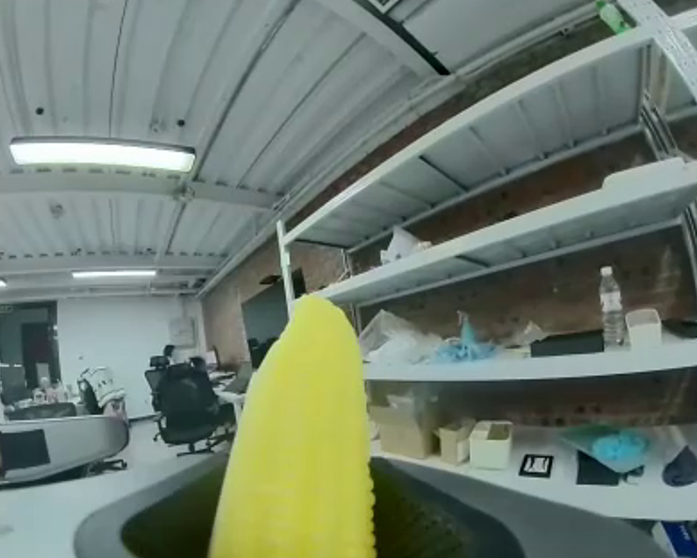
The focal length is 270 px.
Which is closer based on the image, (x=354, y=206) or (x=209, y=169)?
(x=354, y=206)

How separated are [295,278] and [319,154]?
51.42 inches

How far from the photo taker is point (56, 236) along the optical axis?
2.081m

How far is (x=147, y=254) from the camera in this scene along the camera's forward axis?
10.623ft

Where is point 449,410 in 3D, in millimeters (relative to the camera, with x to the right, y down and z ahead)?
(478, 577, 1119)

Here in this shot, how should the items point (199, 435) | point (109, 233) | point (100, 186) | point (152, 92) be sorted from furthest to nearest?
point (109, 233) > point (199, 435) > point (100, 186) > point (152, 92)

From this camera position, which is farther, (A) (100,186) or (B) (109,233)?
(B) (109,233)

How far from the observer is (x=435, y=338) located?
4.096 feet

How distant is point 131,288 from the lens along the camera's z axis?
12.969ft

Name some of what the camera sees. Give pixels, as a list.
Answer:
- cob [295, 464]

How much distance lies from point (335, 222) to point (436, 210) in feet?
1.927

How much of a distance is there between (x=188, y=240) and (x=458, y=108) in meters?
3.381

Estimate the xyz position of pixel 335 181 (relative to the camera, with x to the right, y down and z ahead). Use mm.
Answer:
(-98, -820, 2249)

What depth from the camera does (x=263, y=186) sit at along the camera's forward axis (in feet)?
8.771

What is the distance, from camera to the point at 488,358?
2.888ft

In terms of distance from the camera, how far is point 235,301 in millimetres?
3681

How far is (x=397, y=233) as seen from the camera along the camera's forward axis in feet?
4.531

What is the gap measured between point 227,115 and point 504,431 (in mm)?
2441
